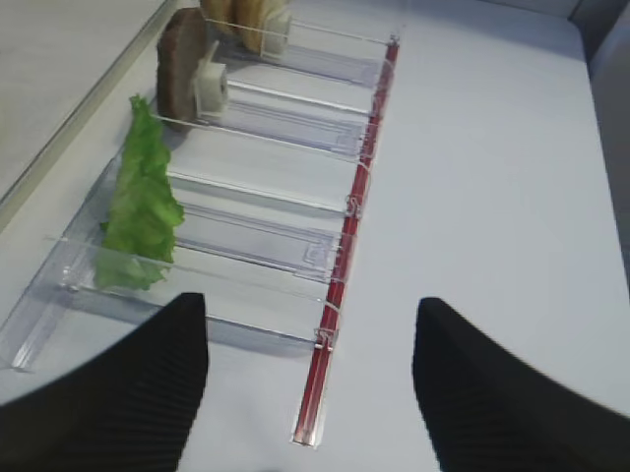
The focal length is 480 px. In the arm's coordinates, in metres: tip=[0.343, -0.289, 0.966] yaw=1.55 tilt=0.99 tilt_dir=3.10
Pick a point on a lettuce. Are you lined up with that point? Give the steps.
Lettuce: at (138, 207)
Going straight down, the gripper lands at: (303, 449)
Offset right in the image: about -0.096 m
Offset up in the image: about 0.112 m
Image right, in the arm's axes = (cos(yaw), sin(yaw)) = (cos(1.55), sin(1.55)) = (0.021, 1.000)
Image up, in the arm's axes = (-sin(yaw), cos(yaw)) = (-1.000, 0.021)
Move = offset right * image right + offset up * image up = -0.096 * (0.021, 1.000) + 0.112 * (-1.000, 0.021) = (-0.114, -0.094) m
Goal = tip + move = (0.343, -0.289) + (-0.114, -0.094) = (0.229, -0.383) m
Distance to move = sqrt((-0.114)^2 + (-0.094)^2) = 0.148 m
Lined up (within 0.02 m)? 0.148 >= 0.02, so no
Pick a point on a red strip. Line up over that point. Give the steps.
Red strip: at (339, 286)
Going straight down, the gripper lands at: (303, 449)
Offset right in the image: about 0.023 m
Offset up in the image: about 0.100 m
Image right, in the arm's axes = (cos(yaw), sin(yaw)) = (cos(1.55), sin(1.55)) = (0.021, 1.000)
Image up, in the arm's axes = (-sin(yaw), cos(yaw)) = (-1.000, 0.021)
Move = offset right * image right + offset up * image up = 0.023 * (0.021, 1.000) + 0.100 * (-1.000, 0.021) = (-0.100, 0.025) m
Goal = tip + move = (0.343, -0.289) + (-0.100, 0.025) = (0.243, -0.264) m
Distance to move = sqrt((-0.100)^2 + 0.025^2) = 0.103 m
Lined up to begin with (within 0.02 m)? 0.103 >= 0.02, so no
